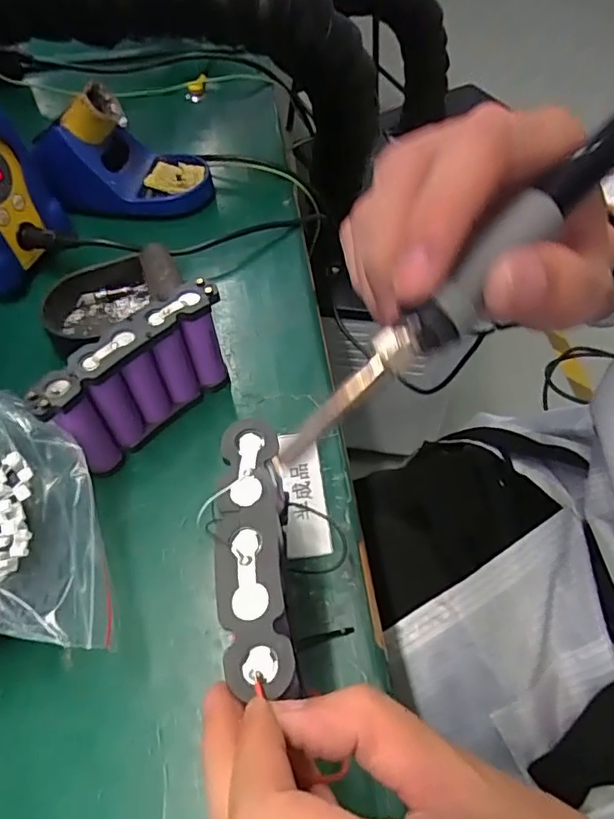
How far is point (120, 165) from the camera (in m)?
0.44
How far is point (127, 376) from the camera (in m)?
0.32
